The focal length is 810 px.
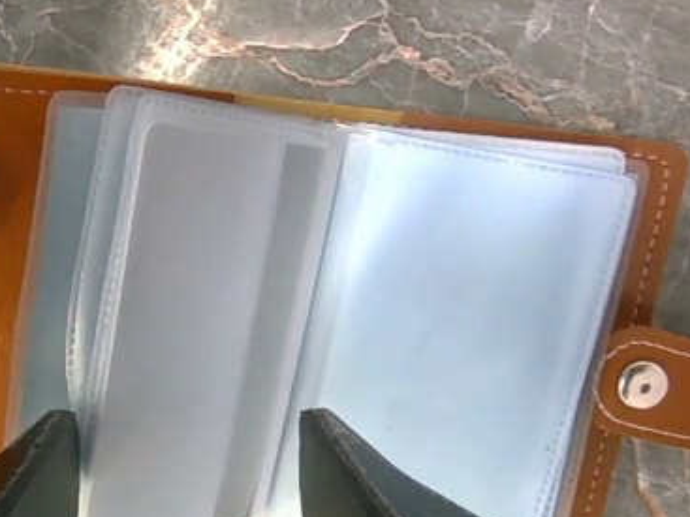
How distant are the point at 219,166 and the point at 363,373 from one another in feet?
0.203

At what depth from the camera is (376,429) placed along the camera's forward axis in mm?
183

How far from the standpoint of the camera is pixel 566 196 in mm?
171

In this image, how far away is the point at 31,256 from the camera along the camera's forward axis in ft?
0.477

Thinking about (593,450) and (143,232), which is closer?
(143,232)

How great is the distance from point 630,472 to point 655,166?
69 millimetres

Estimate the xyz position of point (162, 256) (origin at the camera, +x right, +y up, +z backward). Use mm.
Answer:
(-32, 0, -139)

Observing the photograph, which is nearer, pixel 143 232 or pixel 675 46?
pixel 143 232

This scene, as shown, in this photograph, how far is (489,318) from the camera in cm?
17.6

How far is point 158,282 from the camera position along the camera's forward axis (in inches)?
5.50

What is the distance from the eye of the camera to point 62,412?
0.130 metres

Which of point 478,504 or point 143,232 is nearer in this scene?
point 143,232

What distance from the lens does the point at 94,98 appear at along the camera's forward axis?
0.460ft

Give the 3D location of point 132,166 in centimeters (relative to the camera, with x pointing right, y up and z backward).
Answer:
(-3.4, 1.5, -12.9)

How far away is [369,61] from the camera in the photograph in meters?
0.184

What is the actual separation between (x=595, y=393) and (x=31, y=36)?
14.6 cm

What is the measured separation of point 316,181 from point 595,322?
0.205ft

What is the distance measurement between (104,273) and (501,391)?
0.291 feet

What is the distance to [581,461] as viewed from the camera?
0.585 feet

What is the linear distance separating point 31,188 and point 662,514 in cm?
15.5

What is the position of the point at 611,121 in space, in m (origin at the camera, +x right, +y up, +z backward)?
(0.054, 0.028, -0.185)
